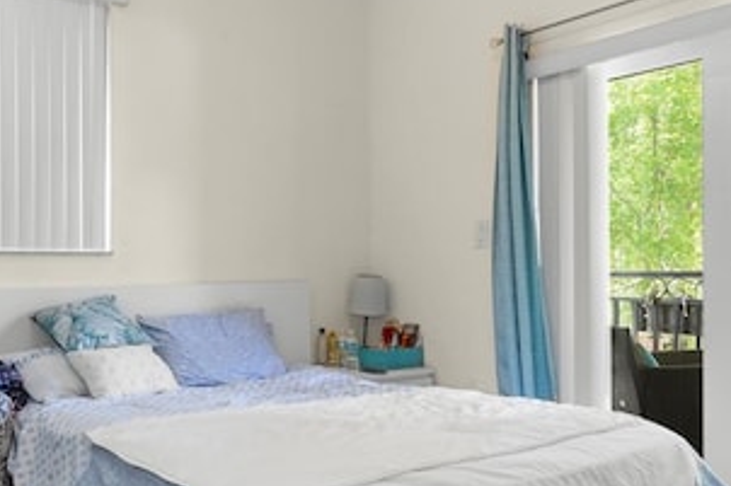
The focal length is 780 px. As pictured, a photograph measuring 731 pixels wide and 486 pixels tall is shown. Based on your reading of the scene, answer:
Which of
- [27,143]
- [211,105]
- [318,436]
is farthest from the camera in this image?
[211,105]

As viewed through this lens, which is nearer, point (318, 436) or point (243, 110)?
point (318, 436)

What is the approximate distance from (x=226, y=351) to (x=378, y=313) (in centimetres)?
117

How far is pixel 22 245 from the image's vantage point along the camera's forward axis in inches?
132

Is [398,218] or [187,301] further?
[398,218]

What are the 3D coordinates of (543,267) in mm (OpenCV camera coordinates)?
(807, 115, 3801)

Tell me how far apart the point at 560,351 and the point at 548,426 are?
1.44m

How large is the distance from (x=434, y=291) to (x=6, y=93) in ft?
7.85

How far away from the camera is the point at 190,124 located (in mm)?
3951

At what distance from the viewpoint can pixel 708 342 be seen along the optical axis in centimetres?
334

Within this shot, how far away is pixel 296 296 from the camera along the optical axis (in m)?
4.26

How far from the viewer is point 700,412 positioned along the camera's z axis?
11.3 ft

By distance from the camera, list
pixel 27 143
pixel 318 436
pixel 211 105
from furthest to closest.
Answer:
pixel 211 105
pixel 27 143
pixel 318 436

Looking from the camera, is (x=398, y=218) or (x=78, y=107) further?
(x=398, y=218)

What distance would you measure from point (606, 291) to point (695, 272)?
0.44 metres

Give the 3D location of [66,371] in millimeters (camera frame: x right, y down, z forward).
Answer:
(-1219, 523, 3012)

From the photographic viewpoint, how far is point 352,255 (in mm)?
4630

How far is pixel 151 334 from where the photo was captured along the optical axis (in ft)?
11.4

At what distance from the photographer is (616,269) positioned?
374 cm

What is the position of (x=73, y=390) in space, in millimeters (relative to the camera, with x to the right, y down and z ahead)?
(-1162, 588, 2945)

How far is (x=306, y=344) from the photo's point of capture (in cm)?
429

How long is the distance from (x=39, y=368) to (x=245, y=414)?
3.57ft

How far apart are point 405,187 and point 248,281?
3.47 feet
